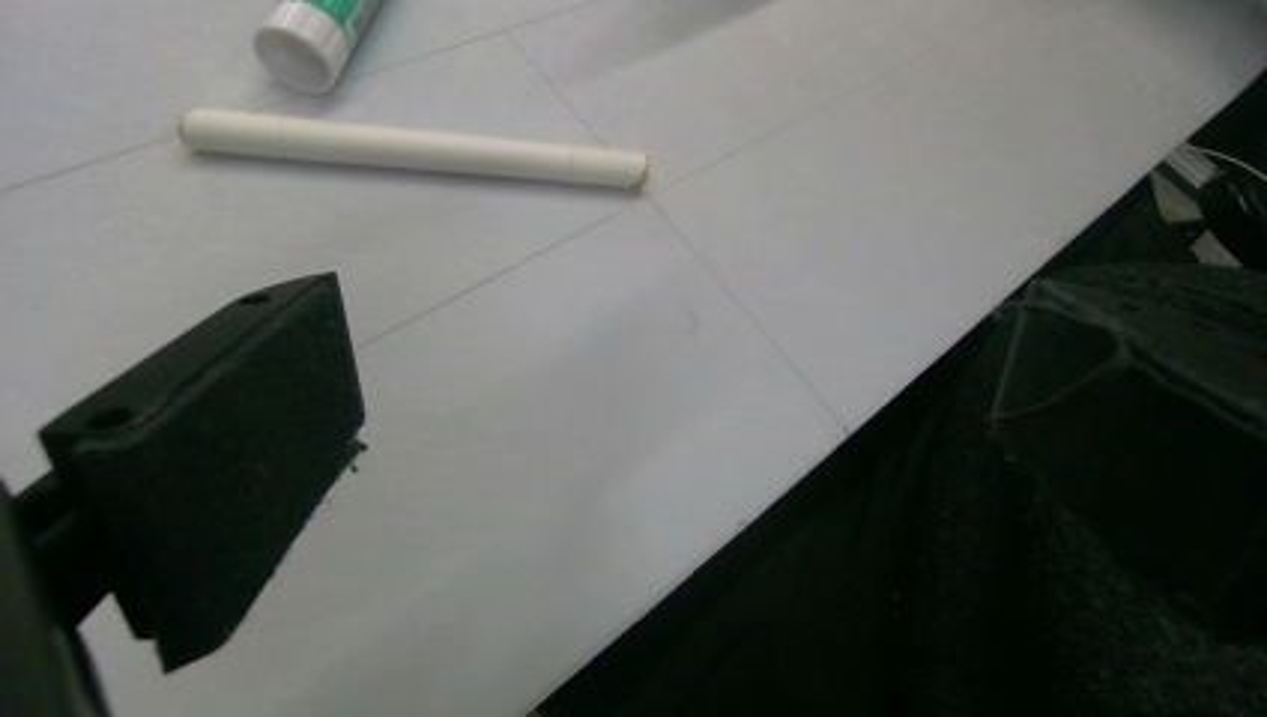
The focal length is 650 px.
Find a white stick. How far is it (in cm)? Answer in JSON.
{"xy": [231, 132], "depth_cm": 19.6}
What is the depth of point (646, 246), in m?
0.224
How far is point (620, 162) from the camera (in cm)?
22.4
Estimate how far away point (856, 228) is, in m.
0.250
